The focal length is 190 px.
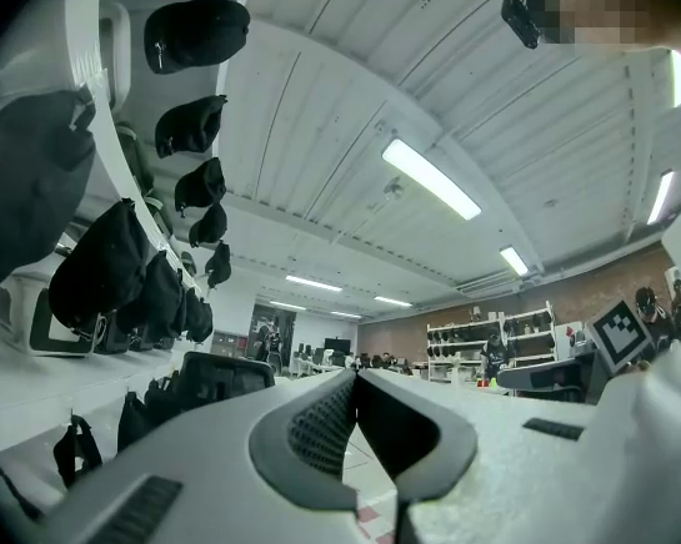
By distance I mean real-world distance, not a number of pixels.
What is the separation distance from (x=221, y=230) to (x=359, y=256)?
2.683m

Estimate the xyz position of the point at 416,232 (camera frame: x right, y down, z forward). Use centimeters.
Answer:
(110.8, -58.3, 259.8)

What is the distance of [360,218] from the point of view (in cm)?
248.2

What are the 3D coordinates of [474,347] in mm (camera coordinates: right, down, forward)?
(2887, 1638, 3353)

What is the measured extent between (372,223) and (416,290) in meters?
2.683

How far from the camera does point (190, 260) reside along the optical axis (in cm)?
110.2

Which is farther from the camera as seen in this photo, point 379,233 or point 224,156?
point 379,233

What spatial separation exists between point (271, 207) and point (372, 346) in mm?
4268

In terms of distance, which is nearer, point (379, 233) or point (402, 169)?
point (402, 169)

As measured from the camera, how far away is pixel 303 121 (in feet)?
4.470

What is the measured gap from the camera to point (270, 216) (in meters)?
2.352

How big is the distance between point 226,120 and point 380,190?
168.8cm

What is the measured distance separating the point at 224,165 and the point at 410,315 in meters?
4.923

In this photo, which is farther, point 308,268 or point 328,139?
point 308,268

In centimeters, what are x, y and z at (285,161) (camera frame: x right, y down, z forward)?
(-57.1, -113.5, 175.8)

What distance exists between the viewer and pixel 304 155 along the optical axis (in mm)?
1682

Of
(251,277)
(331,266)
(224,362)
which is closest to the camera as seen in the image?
(224,362)

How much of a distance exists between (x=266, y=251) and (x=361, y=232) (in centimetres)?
190.6

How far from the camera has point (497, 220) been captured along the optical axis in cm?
201.7

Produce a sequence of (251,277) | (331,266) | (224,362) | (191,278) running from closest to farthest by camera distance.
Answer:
1. (224,362)
2. (191,278)
3. (331,266)
4. (251,277)

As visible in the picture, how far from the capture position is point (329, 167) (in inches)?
70.71

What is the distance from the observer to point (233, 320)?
3.990 metres

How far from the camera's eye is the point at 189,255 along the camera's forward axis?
1110mm
